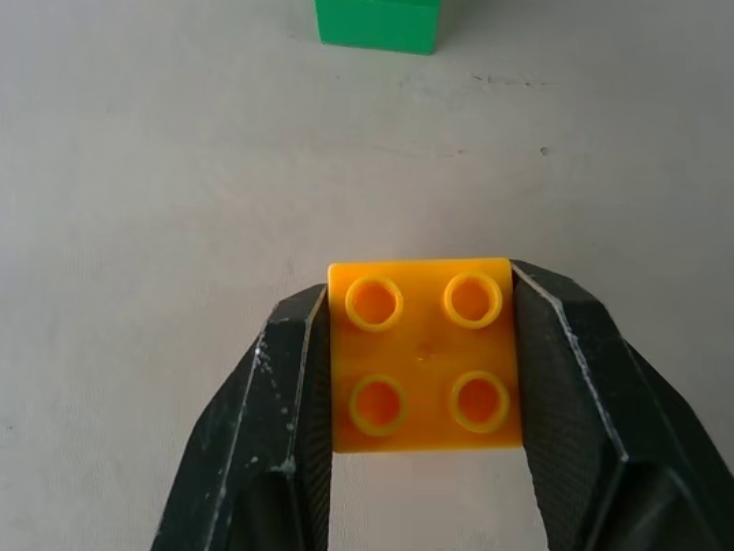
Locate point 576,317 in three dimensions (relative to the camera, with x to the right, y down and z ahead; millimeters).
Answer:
(29, 6, 73)

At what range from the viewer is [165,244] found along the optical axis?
0.431 feet

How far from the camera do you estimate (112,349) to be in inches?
4.95

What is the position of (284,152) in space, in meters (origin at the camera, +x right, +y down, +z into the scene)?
(-0.021, -0.032, 0.136)

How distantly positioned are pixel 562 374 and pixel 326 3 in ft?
0.360

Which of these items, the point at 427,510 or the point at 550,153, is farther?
the point at 550,153

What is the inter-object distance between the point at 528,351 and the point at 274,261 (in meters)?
0.065

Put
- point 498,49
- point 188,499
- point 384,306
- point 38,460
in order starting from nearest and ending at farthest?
point 188,499, point 384,306, point 38,460, point 498,49

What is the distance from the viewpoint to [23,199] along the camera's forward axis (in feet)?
0.442

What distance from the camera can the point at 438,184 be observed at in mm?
132

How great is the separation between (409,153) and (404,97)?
1.6cm

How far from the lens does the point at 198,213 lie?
0.133m

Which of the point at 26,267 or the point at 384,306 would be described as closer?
the point at 384,306

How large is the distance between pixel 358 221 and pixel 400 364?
49 millimetres

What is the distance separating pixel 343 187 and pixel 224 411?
0.257ft

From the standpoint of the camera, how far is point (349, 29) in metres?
0.140

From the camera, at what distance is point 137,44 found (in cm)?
14.4

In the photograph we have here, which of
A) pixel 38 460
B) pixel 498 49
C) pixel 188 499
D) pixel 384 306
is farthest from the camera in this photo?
pixel 498 49

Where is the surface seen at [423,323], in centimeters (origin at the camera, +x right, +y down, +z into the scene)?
(1.0, 0.8, 9.0)

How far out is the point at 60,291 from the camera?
129mm

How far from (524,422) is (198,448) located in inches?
2.00

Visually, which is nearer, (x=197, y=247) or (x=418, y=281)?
(x=418, y=281)

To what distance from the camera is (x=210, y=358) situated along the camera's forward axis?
12.2 centimetres
